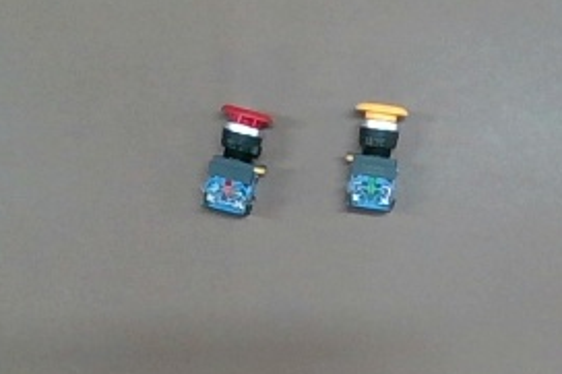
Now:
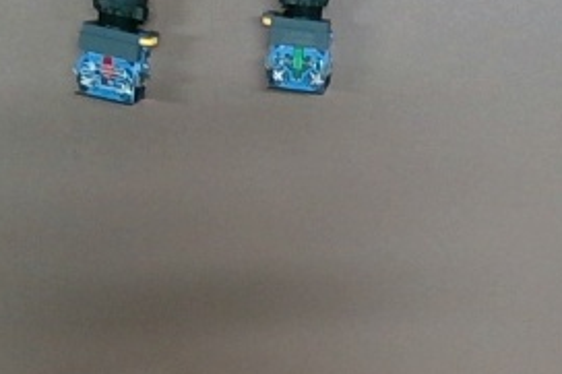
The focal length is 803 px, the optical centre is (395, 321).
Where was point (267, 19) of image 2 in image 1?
[350, 157]
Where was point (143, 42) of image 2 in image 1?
[256, 170]
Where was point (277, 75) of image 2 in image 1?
[355, 197]
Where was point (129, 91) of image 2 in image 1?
[241, 207]
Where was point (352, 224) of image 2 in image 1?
[406, 318]
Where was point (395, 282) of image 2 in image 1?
[440, 368]
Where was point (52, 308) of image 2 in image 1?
out of view
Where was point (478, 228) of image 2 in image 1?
[508, 325]
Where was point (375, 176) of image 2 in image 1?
[426, 280]
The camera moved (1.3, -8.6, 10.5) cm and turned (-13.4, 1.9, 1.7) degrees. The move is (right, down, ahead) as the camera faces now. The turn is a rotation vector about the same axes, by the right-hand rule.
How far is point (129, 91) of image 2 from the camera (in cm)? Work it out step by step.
Same point in image 1: (241, 207)
Lens distortion: small
With the camera's turn undone = (241, 207) rotated by (13.4, -1.9, -1.7) degrees = (196, 9)
Disparity in y = 9 - 91 = -82 px
Pixels from centre = 9 - 321 = -312 px
Depth = (focal length * move down - pixels from centre * move ahead) / disparity = (803 * (-8.6) - (-312) * 10.5) / (-82) = (-6905.8 - (-3276)) / (-82) = -3629.8 / (-82) = 44.3 cm
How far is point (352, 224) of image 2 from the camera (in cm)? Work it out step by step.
Same point in image 1: (406, 318)
Lens distortion: small
With the camera's turn undone = (406, 318) rotated by (13.4, -1.9, -1.7) degrees = (376, 127)
Disparity in y = 127 - 224 = -97 px
Pixels from centre = 127 - 321 = -194 px
Depth = (focal length * move down - pixels from centre * move ahead) / disparity = (803 * (-8.6) - (-194) * 10.5) / (-97) = (-6905.8 - (-2037)) / (-97) = -4868.8 / (-97) = 50.2 cm
